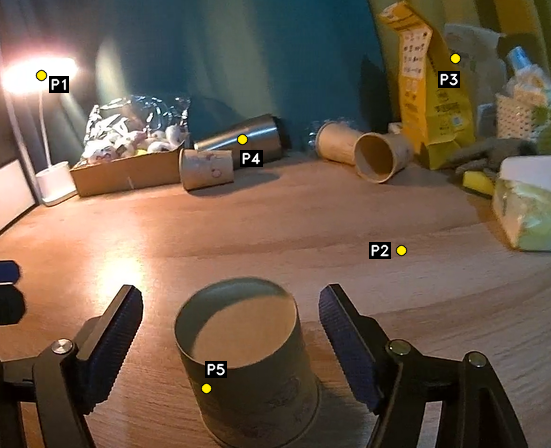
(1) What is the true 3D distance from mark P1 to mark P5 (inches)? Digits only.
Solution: 26.8
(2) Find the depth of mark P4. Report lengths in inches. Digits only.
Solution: 19.9
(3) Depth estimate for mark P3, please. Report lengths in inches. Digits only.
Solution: 15.4
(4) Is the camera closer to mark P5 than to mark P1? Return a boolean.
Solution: true
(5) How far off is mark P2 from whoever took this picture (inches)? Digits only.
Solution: 10.5
